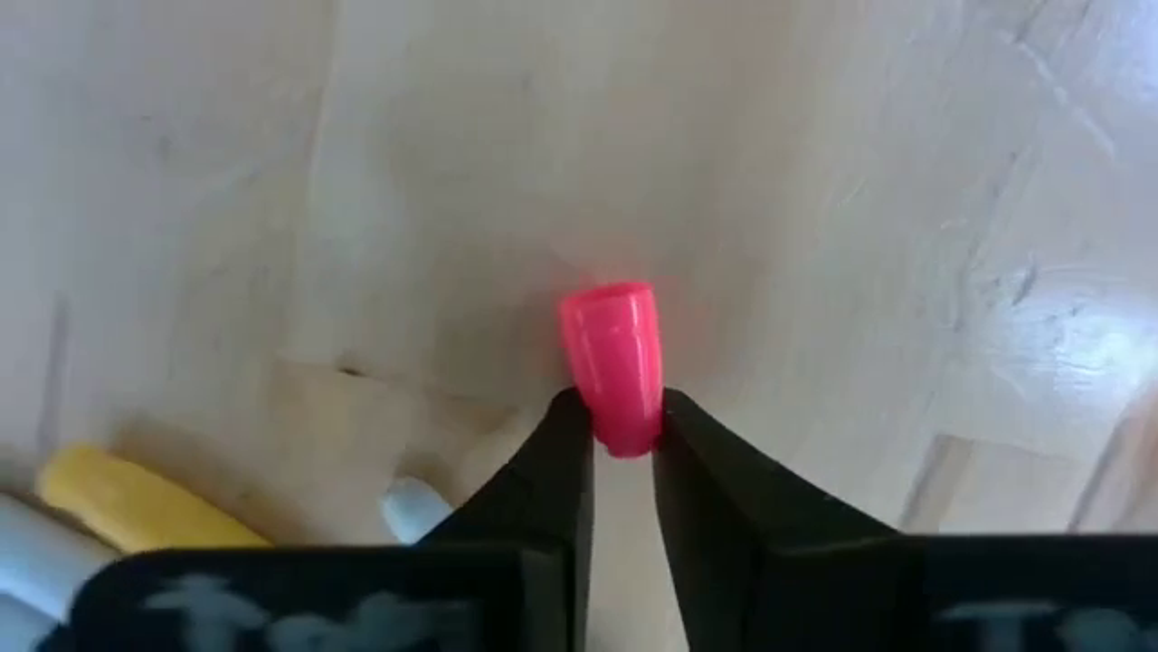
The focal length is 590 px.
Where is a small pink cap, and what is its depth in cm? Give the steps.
Position in the image: (608, 316)
Edges: (604, 284), (626, 457)
Size in the image = √((626 - 604)² + (457 - 284)²) = 174 px
True size ≈ 3.0 cm
Distance = focal length · true size / size in the image = 590 · 3.0 / 174 = 10.2 cm
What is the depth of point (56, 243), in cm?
9.1
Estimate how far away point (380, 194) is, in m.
0.096
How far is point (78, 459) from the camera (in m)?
0.097
